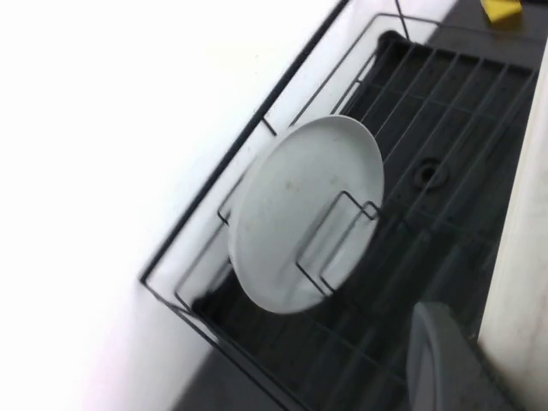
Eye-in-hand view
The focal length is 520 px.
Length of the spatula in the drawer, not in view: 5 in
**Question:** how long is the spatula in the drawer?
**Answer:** The spatula in the drawer is 5 in long.

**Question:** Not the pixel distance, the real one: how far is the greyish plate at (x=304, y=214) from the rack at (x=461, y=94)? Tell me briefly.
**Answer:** Roughly 0.284 meters.

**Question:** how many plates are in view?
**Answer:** There is one plate in view.

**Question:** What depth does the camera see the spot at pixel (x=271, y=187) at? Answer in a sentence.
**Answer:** That's 0.431 meters.

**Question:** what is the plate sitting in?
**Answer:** The plate is in a black wire dish rack.

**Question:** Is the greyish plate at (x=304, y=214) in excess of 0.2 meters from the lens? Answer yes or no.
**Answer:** yes

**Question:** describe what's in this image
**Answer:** A tilted close view of a black wire dish rack with a whitish plate standing in it, a white surface to the left, a small yellow item in the top right corner and part of the gripper at the lower right.

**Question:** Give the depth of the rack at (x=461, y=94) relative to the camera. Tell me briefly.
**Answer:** Looks like 0.631 meters.

